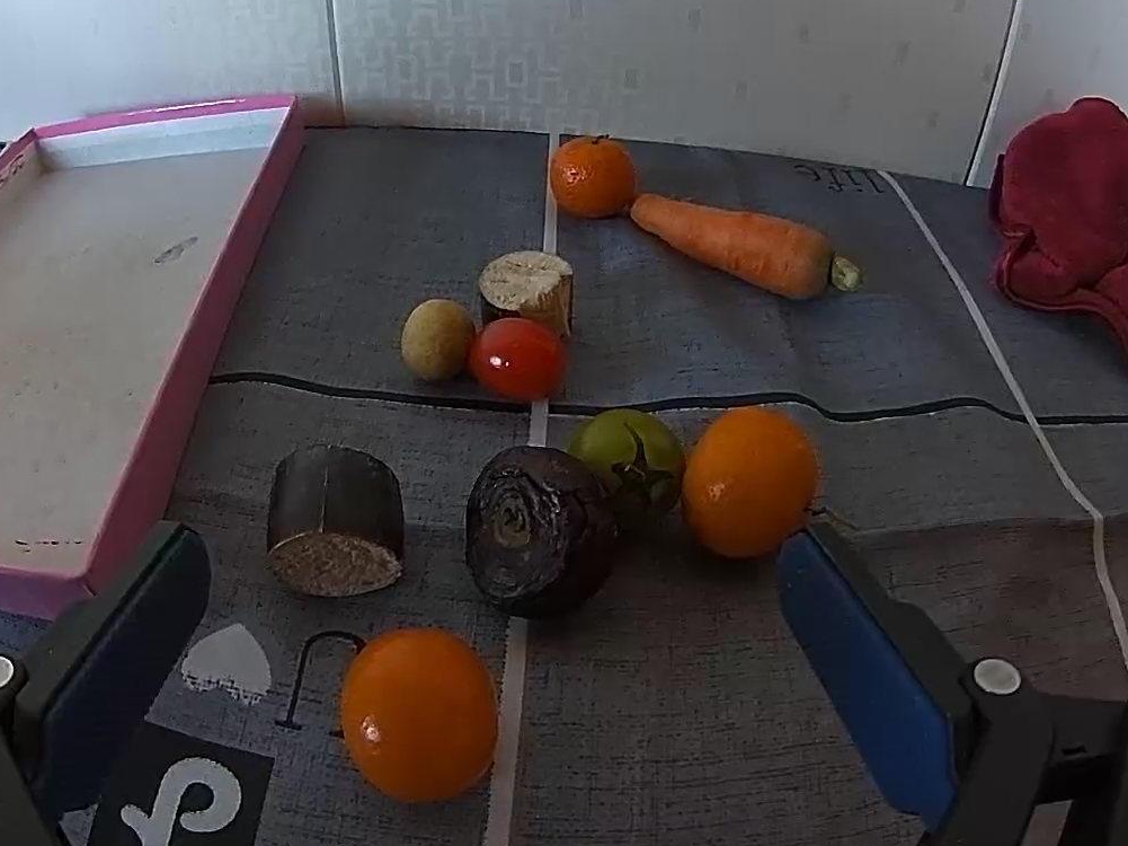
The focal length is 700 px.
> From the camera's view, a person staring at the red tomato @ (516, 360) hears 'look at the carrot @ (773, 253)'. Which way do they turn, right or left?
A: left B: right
B
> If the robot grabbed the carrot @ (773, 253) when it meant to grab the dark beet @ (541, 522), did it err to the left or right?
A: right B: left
A
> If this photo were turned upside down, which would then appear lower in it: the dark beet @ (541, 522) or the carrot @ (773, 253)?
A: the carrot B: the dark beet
A
